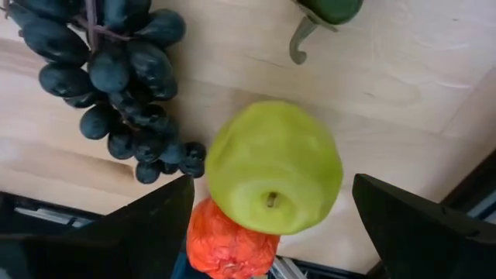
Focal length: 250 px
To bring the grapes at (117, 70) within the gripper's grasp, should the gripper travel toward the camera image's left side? Yes
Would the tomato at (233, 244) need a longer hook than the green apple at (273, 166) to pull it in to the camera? Yes
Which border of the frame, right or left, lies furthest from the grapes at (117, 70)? Right
